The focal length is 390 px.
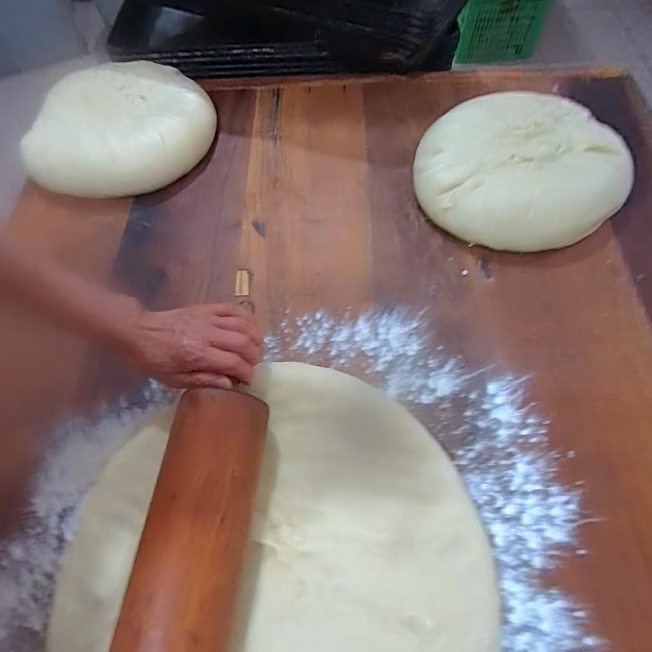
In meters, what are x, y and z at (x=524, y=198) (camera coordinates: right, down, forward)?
(0.238, -0.153, 0.470)

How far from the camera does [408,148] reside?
0.56 meters

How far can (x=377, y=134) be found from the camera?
0.58 m

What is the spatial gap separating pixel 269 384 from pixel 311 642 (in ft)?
0.68

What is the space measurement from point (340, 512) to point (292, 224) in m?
0.35

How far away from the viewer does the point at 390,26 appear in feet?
1.96

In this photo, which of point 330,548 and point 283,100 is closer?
point 330,548

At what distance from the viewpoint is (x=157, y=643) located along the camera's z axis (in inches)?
9.47

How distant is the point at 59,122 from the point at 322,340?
509 mm

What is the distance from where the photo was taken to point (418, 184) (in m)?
0.50

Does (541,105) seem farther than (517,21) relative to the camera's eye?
No

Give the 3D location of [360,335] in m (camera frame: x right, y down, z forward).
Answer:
(0.038, 0.011, 0.435)

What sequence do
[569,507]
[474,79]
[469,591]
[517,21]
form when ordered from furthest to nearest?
[517,21]
[474,79]
[569,507]
[469,591]

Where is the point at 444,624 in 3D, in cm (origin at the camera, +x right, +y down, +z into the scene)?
(9.1, 22.9, 29.9)

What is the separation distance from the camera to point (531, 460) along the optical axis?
37.2cm

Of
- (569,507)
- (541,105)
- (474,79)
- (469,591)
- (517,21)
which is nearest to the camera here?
(469,591)

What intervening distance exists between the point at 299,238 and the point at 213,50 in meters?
0.42

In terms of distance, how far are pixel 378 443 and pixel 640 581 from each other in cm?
24.3

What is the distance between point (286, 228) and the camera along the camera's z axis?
1.676 ft

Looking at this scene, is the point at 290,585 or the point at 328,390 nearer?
the point at 290,585

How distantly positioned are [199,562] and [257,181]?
466 mm

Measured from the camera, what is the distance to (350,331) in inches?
17.22

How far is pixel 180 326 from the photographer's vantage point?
34.5 centimetres
